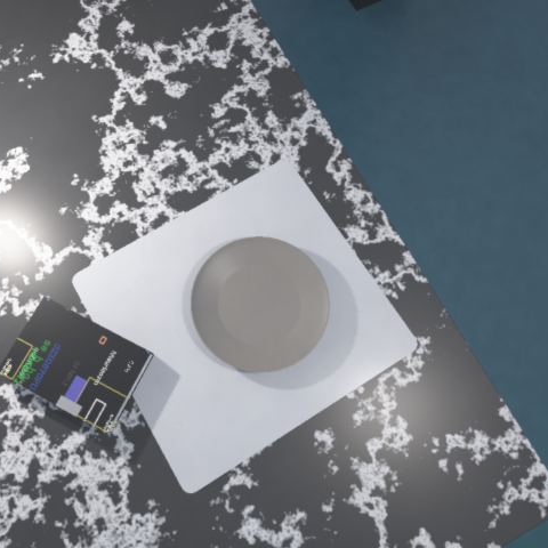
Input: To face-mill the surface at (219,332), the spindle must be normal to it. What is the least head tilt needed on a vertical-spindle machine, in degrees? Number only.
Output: 22
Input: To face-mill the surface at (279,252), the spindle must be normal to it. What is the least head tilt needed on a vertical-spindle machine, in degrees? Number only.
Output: 24
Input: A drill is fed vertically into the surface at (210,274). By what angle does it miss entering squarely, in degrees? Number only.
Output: 25
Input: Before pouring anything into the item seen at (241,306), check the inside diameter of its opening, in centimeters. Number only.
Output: 21.7
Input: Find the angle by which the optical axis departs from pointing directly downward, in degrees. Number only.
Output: 17
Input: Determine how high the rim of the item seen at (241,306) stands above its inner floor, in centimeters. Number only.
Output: 1.9
